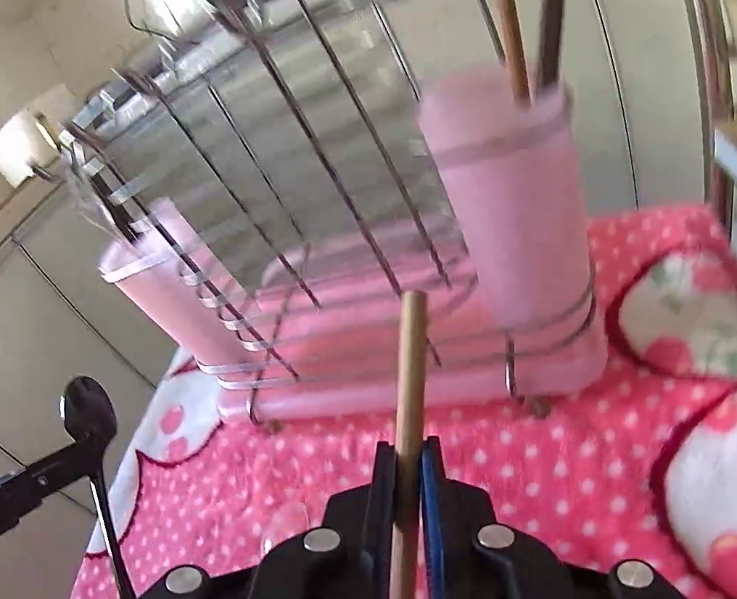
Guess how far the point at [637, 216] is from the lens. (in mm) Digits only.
296
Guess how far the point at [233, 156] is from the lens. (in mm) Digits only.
968
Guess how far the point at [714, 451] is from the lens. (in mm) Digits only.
161
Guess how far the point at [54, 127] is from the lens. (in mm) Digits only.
986
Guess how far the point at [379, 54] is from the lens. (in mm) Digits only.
774
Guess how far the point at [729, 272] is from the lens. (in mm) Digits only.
229
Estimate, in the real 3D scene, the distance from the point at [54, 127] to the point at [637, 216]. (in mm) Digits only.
1385
